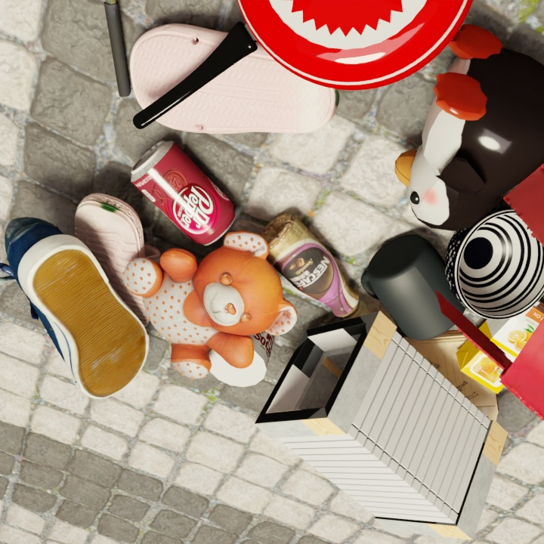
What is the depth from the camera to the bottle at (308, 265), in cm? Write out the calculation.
Edges: (269, 222), (358, 315)
Physical span across the view ≈ 15.2 cm
Apparent span = √((358 − 269)² + (315 − 222)²) = 129 px
Focal length ≈ 690 px
Distance = focal length × physical span / apparent span = 690 × 15.2 / 129 = 81.3 cm
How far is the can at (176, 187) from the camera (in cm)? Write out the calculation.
Edges: (144, 153), (225, 234)
Physical span across the view ≈ 12.6 cm
Apparent span = √((225 − 144)² + (234 − 153)²) = 115 px
Distance = focal length × physical span / apparent span = 690 × 12.6 / 115 = 75.6 cm
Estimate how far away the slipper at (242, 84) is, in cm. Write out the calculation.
Edges: (129, 67), (336, 108)
Physical span across the view ≈ 20.7 cm
Apparent span = √((336 − 129)² + (108 − 67)²) = 211 px
Distance = focal length × physical span / apparent span = 690 × 20.7 / 211 = 67.7 cm
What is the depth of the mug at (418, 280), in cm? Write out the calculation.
Edges: (380, 246), (451, 328)
Physical span across the view ≈ 12.5 cm
Apparent span = √((451 − 380)² + (328 − 246)²) = 108 px
Distance = focal length × physical span / apparent span = 690 × 12.5 / 108 = 79.9 cm
